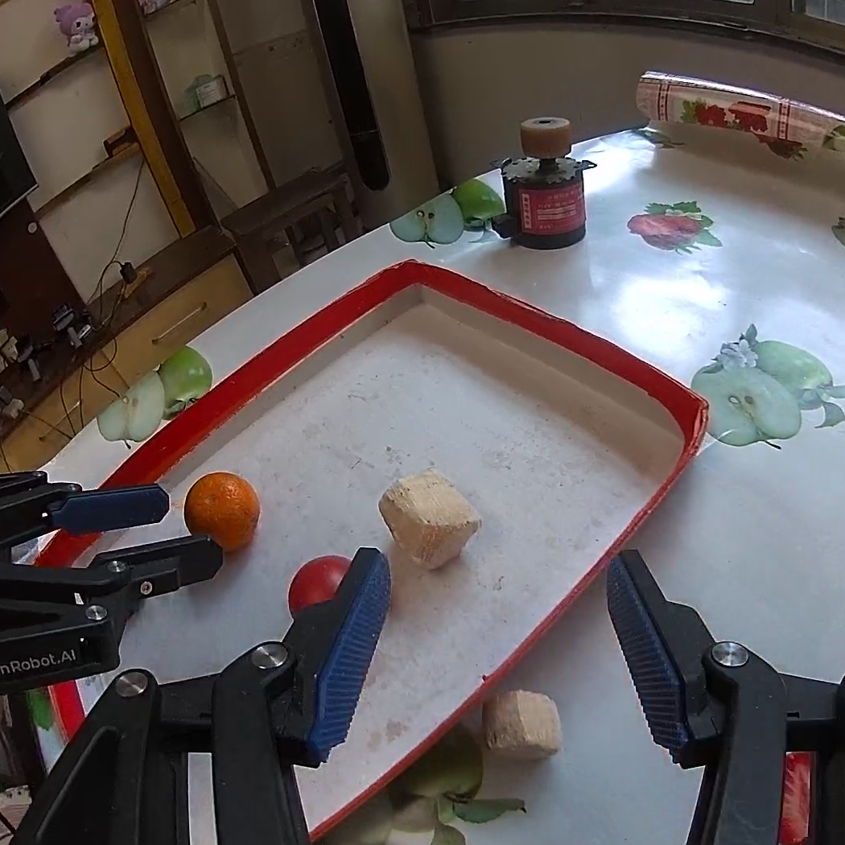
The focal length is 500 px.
Which way would a fan aimed from the orange seen at (220,508) at the beige block seen at (426,515) push the air, right or left as seen by the camera?
Right
Which way should the camera pan to push the tray seen at (560,434) further from the centre of the view, left or right?
Left
If you counted objects on each side of the photo's vertical midline, which side's count, left or right, would leave out the tray seen at (560,434)?
Left
